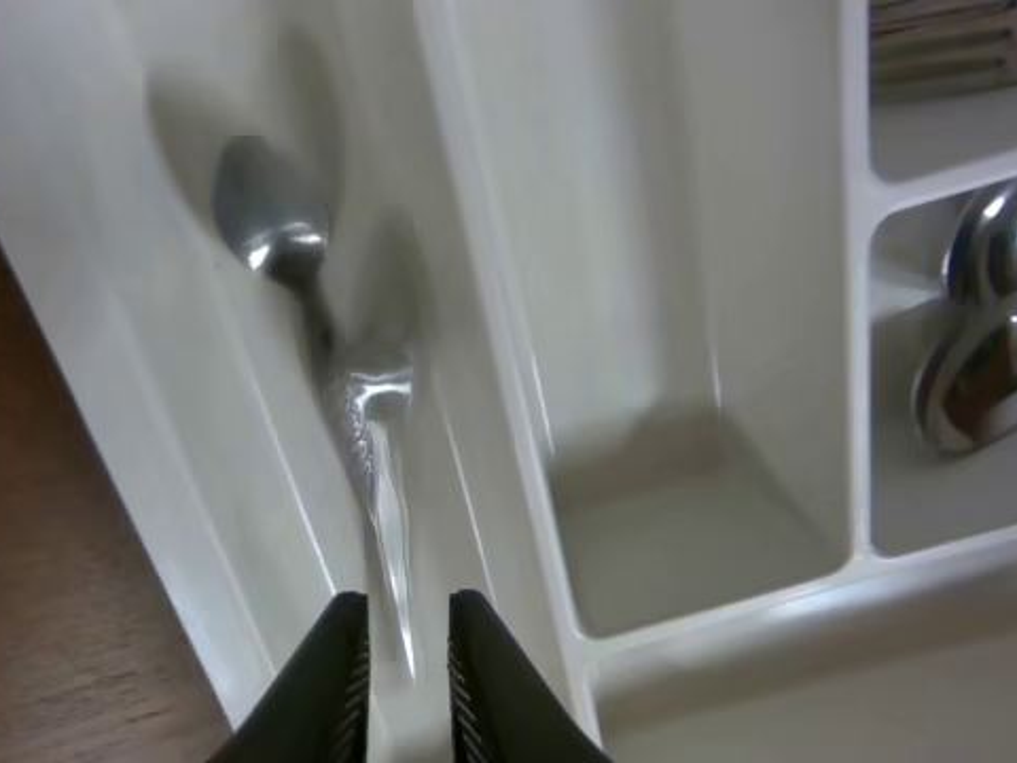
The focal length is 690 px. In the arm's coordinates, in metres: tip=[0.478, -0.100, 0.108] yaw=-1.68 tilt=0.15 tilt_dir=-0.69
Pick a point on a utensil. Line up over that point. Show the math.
Utensil: pixel (952, 45)
Where the gripper would land: (380, 374)
Error right in the image ≈ 0.149 m
Error up in the image ≈ 0.090 m
Image right, in the arm's axes = (cos(yaw), sin(yaw)) = (cos(-1.68), sin(-1.68)) = (-0.109, -0.994)
Image up, in the arm's axes = (-sin(yaw), cos(yaw)) = (0.994, -0.109)
Move = error right × image right + error up × image up = 0.149 × (-0.109, -0.994) + 0.090 × (0.994, -0.109) = (0.073, -0.158) m
New position = tip + move = (0.478, -0.100) + (0.073, -0.158) = (0.551, -0.258) m
Distance to move = √(0.073² + (-0.158)²) = 0.174 m
Lined up to begin with (within 0.02 m)? 0.174 ≥ 0.02, so no
